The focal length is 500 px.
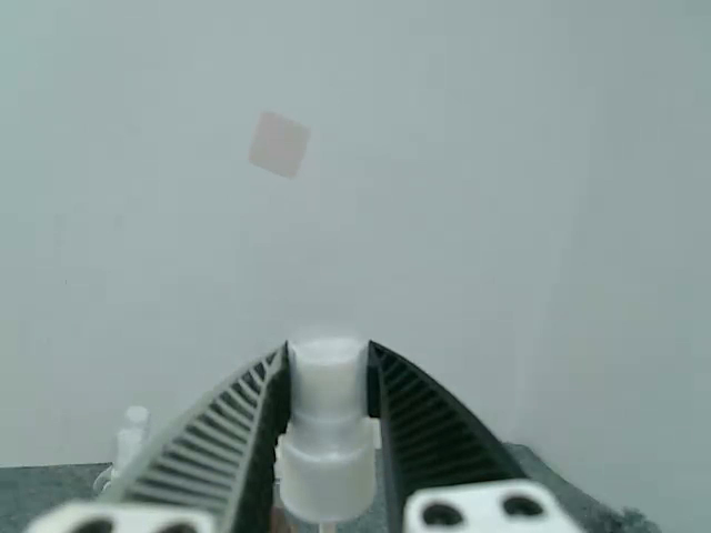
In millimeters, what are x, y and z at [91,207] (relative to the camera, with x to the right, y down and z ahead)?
(-252, -60, 483)

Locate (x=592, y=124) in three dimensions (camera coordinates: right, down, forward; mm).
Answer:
(344, -208, 723)

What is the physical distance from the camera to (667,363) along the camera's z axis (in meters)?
0.640

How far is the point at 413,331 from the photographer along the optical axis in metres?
0.688

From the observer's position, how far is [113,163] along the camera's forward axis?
0.484 metres

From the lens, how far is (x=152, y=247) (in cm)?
51.4

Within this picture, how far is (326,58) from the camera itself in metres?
0.542

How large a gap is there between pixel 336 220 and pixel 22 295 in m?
0.327

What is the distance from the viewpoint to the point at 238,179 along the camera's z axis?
1.757 feet

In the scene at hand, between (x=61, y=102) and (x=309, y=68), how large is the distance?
24.1 centimetres

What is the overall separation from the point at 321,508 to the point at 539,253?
684mm

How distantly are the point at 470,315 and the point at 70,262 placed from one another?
508 mm

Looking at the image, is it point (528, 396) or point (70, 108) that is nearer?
point (70, 108)

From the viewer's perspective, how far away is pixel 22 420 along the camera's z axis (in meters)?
0.502

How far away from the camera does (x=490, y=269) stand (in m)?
0.717

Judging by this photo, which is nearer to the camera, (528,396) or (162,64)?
(162,64)

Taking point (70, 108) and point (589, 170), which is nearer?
point (70, 108)

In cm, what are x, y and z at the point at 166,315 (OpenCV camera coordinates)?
(-20.1, 5.0, 53.8)

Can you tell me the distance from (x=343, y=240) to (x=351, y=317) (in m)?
0.103

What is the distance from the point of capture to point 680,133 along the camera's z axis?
0.640 meters

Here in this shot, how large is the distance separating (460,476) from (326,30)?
1.768 ft
